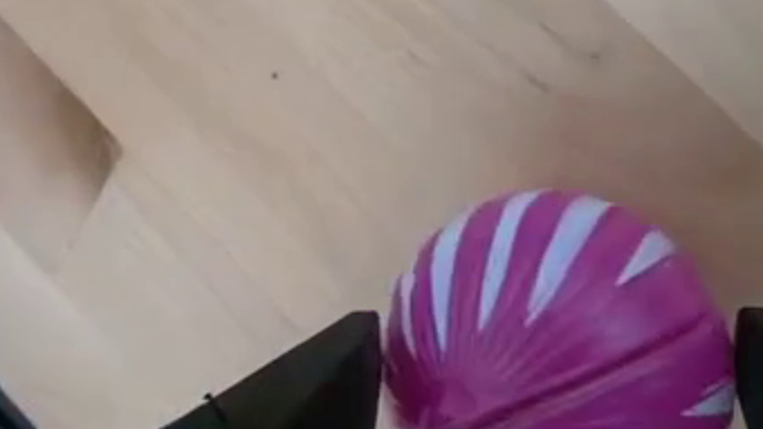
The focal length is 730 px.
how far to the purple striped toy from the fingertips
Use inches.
0.6
